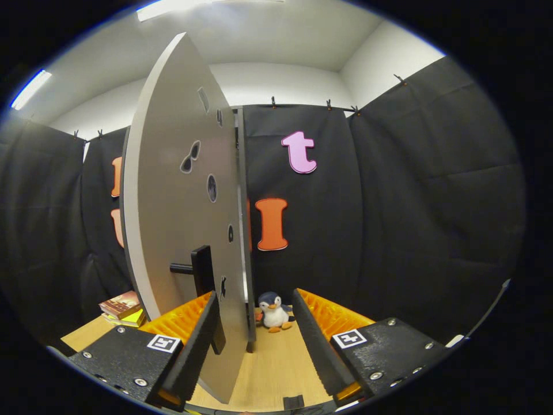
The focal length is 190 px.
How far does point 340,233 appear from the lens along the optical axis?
0.84 m

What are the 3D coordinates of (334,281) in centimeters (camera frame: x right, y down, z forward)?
(29.5, 41.0, 83.5)

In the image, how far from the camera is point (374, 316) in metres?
0.72

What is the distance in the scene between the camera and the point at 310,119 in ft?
2.78

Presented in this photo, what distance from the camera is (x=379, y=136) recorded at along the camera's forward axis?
0.76 m

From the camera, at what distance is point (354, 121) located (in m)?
0.88

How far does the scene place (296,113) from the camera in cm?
84.5

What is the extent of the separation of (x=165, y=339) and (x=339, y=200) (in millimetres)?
868

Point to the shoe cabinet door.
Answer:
(168, 231)

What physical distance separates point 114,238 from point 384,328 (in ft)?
3.93

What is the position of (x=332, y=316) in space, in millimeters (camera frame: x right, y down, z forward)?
(38, 79, 98)

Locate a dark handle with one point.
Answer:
(200, 270)

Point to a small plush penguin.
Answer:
(275,311)

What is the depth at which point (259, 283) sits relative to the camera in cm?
80.1

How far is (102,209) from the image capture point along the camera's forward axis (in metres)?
0.75

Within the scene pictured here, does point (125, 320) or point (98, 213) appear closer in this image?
point (125, 320)

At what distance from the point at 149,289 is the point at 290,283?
0.81 meters

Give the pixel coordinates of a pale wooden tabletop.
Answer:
(277, 369)

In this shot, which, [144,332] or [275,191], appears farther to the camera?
[275,191]

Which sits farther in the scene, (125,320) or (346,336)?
(125,320)

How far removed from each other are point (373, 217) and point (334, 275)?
0.37 metres
